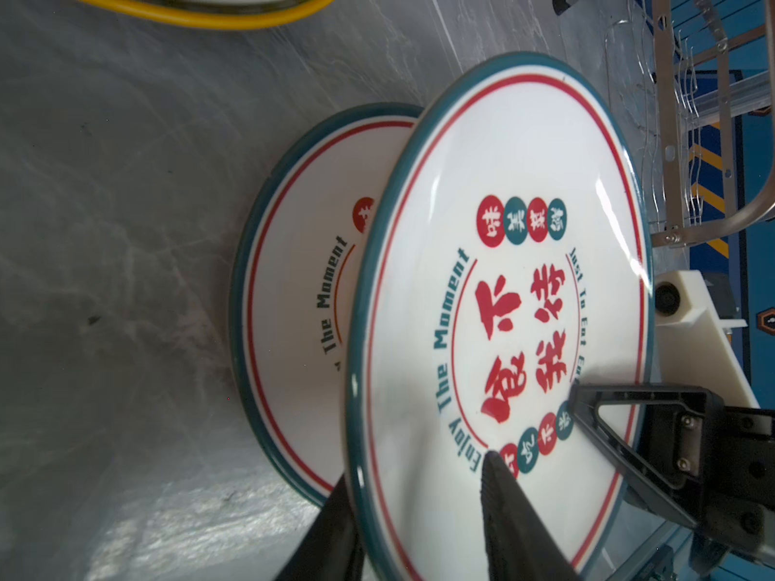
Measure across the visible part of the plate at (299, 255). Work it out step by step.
Physical size ≈ 14.2 cm
Opposite edges: (269, 457), (344, 111)
Apparent size = √((344 - 269)² + (457 - 111)²) = 354 px
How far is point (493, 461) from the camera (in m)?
0.088
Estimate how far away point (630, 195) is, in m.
0.177
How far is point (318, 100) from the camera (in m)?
0.161
